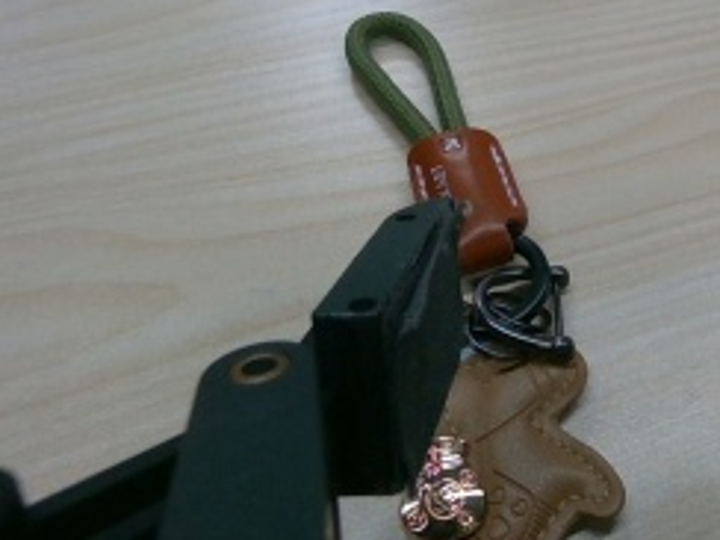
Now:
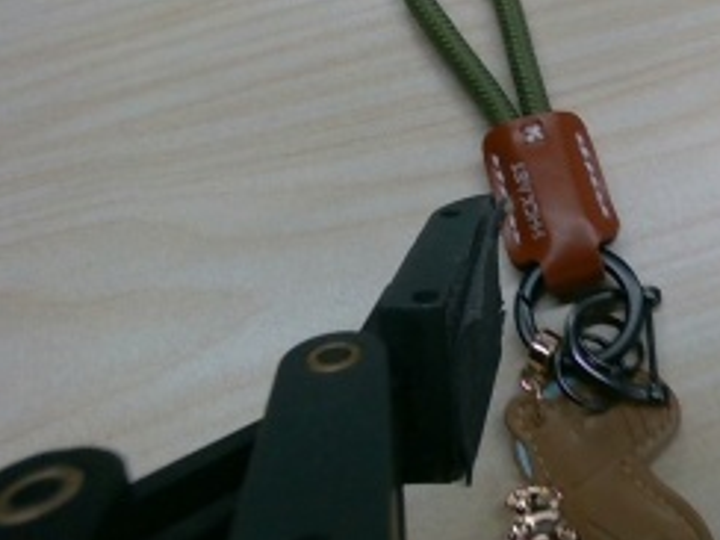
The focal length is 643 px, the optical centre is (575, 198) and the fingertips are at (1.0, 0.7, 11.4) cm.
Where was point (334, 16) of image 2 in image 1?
[288, 80]
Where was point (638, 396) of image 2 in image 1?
[544, 355]
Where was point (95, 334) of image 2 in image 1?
[16, 322]
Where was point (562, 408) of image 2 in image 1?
[469, 367]
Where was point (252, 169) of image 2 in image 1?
[194, 188]
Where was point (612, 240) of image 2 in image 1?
[521, 225]
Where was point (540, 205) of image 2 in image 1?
[456, 197]
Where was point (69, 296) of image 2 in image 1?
out of view
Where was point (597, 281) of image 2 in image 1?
[507, 261]
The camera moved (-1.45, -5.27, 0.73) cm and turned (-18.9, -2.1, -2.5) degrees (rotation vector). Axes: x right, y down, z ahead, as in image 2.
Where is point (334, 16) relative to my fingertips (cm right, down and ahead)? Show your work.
Match in image 1: (288, 80)
Lens distortion: small
Corrected for the turn = (288, 80) rotated by (18.9, 2.1, 2.5) degrees = (292, -173)
Disparity in y = -173 − 16 = -189 px
Pixels from centre = -173 − 198 = -371 px
Depth = (focal length × move down − pixels from centre × move ahead) ÷ disparity = (643 × (-5.27) − (-371) × 0.73) ÷ (-189) = (-3388.61 − (-270.83)) ÷ (-189) = -3117.78 ÷ (-189) = 16.5 cm
Right of the camera = (x − centre x) × depth ÷ focal length = (334 − 575) × 16.5 ÷ 643 = -6.2 cm
Down from the camera = (y − centre y) × depth ÷ focal length = (16 − 198) × 16.5 ÷ 643 = -4.7 cm
Offset = (right, down, depth) − fingertips = (-6.2, -4.7, 16.5) − (1.0, 0.7, 11.4) = (-7.2, -5.4, 5.1) cm
Between the fingers? no
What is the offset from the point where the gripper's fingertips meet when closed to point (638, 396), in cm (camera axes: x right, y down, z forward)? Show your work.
Match in image 1: (544, 355)
Lens distortion: small
Corrected for the turn = (544, 355) rotated by (18.9, 2.1, 2.5) degrees = (566, 139)
Disparity in y = 139 − 396 = -257 px
Pixels from centre = 139 − 198 = -59 px
Depth = (focal length × move down − pixels from centre × move ahead) ÷ disparity = (643 × (-5.27) − (-59) × 0.73) ÷ (-257) = (-3388.61 − (-43.07)) ÷ (-257) = -3345.54 ÷ (-257) = 13.0 cm
Right of the camera = (x − centre x) × depth ÷ focal length = (638 − 575) × 13.0 ÷ 643 = 1.3 cm
Down from the camera = (y − centre y) × depth ÷ focal length = (396 − 198) × 13.0 ÷ 643 = 4.0 cm
Offset = (right, down, depth) − fingertips = (1.3, 4.0, 13.0) − (1.0, 0.7, 11.4) = (0.3, 3.3, 1.6) cm
Between the fingers? no
